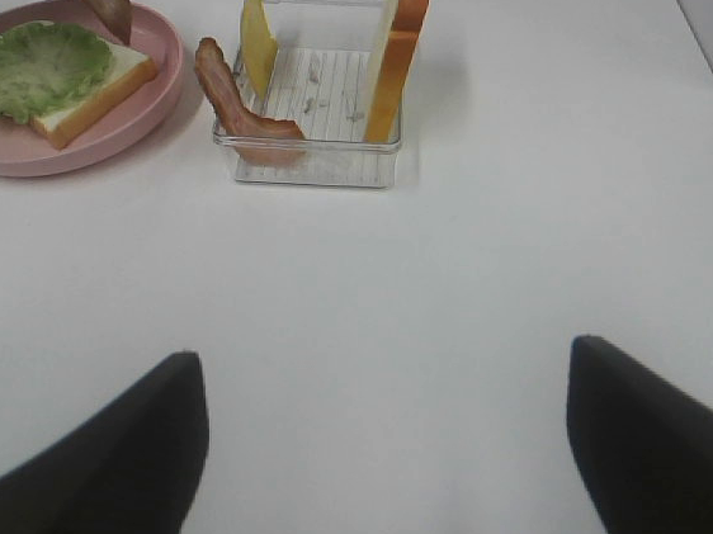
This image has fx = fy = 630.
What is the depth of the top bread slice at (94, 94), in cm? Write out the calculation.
True size ≈ 10.6 cm
Opposite edges: (51, 141), (137, 50)
Apparent size = √((137 − 51)² + (141 − 50)²) = 125 px
Distance = focal length × true size ÷ apparent size = 630 × 10.6 ÷ 125 = 53.4 cm
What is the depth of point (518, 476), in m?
0.34
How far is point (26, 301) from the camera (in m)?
0.41
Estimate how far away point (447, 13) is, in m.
0.62
